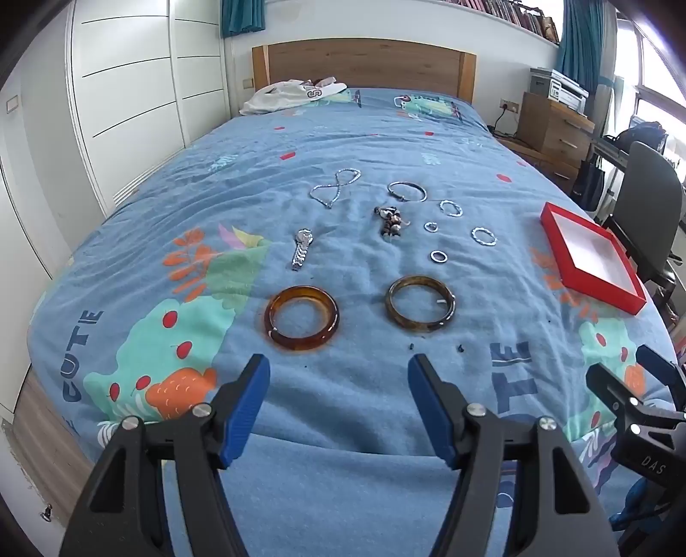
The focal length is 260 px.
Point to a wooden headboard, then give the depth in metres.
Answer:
(365, 64), 1.291 metres

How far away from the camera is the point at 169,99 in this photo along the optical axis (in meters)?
0.933

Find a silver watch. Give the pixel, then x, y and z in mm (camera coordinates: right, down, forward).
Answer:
(302,249), at (-46, -50, 331)

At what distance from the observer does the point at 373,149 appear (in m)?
0.594

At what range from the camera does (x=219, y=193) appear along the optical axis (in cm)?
44.0

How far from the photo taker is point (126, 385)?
19.9 centimetres

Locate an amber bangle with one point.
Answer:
(302, 318)

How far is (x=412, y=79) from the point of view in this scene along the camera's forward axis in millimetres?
1322

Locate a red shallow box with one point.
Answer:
(594,257)

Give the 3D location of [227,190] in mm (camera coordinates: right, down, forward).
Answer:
(-212, -188, 444)

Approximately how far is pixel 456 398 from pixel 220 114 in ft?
7.120

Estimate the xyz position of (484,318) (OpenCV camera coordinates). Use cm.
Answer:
(15.5, 3.3, 25.1)

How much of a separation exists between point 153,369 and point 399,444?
249 mm

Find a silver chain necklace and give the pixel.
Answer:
(335, 187)

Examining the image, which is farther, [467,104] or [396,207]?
[467,104]

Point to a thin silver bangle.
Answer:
(407, 191)

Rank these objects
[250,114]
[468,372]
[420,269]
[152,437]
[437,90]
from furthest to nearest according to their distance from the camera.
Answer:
[437,90]
[250,114]
[420,269]
[468,372]
[152,437]

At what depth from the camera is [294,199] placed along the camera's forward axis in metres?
0.408

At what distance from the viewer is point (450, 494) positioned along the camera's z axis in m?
0.142

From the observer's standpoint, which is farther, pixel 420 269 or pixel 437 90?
pixel 437 90

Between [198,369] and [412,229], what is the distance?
31.8 centimetres

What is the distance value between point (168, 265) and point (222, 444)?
346mm

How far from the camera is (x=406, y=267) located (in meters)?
0.306
